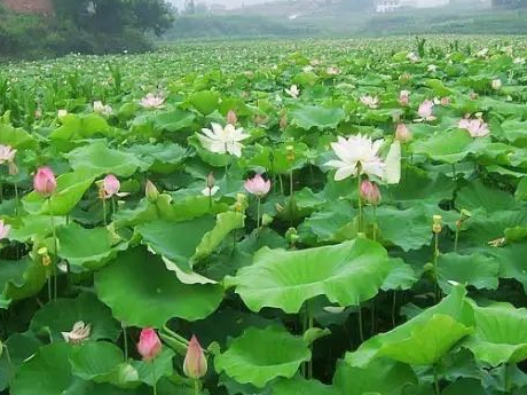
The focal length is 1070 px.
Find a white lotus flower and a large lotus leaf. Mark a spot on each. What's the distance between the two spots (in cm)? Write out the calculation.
White lotus flower: pixel (356, 157), depth ≈ 379.7 cm
Large lotus leaf: pixel (312, 275), depth ≈ 337.4 cm
Offset across the image ≈ 40.3 cm
Depth offset = 379.7 - 337.4 = 42.3 cm
Distance = √(offset across the image² + depth offset²) = √(40.3² + 42.3²) = 58.4 cm
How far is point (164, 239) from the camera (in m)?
3.70
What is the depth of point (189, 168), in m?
4.88
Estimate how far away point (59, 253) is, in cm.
353.5
